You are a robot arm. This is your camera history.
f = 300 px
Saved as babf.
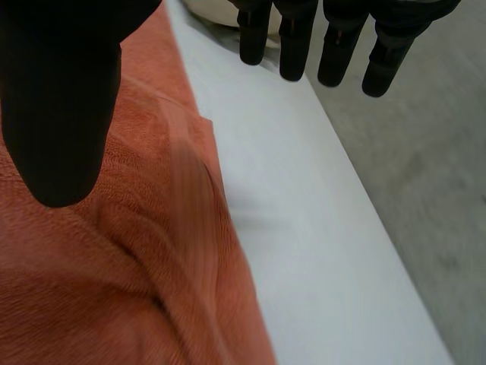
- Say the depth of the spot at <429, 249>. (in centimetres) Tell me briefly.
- Looks like 53.9 centimeters.
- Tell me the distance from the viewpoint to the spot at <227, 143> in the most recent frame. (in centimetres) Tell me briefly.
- Around 34.4 centimeters.
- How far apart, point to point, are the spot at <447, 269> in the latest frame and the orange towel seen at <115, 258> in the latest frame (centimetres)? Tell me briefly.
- Just about 56.3 centimeters.
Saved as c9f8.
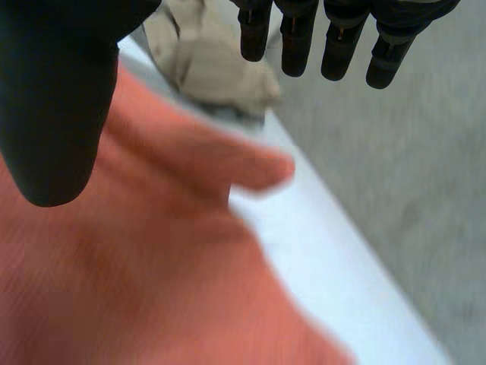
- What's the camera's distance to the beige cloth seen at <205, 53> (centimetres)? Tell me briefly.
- Estimated at 40.4 centimeters.
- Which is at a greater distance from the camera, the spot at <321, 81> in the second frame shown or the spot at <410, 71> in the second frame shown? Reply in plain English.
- The spot at <321, 81> in the second frame shown, by depth.
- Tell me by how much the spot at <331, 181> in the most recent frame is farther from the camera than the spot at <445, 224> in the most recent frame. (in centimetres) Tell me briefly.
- 14.9 centimeters more distance.
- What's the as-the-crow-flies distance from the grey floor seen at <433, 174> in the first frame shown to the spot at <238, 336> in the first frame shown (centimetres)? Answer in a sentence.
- The distance is about 50.4 centimeters.
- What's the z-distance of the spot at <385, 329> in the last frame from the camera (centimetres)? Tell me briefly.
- Somewhere near 39.6 centimeters.
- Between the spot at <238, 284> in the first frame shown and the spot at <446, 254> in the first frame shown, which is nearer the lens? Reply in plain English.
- The spot at <238, 284> in the first frame shown, by the look of it.
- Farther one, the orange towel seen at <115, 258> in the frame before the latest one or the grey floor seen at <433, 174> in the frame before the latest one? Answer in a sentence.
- The grey floor is deeper.
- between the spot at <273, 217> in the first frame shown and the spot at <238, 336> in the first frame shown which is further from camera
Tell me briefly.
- Probably the spot at <273, 217> in the first frame shown.
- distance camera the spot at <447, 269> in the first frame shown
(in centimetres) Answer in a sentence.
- It's about 51.7 centimeters away.
